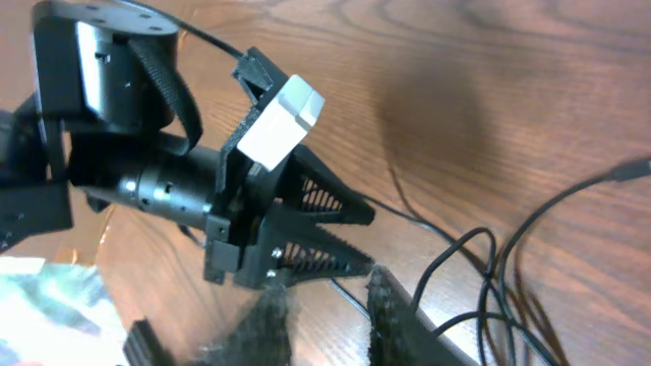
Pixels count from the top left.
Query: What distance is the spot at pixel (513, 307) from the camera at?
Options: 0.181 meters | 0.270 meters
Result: 0.270 meters
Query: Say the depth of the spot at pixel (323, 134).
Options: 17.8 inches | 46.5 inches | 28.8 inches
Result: 17.8 inches
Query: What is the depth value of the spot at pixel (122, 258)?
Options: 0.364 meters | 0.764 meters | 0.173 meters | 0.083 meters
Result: 0.764 meters
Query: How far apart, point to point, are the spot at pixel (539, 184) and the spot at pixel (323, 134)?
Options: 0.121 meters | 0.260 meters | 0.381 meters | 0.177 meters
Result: 0.260 meters
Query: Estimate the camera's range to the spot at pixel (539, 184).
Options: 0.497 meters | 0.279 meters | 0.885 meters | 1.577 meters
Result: 0.279 meters
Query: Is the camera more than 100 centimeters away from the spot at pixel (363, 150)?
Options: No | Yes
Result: No
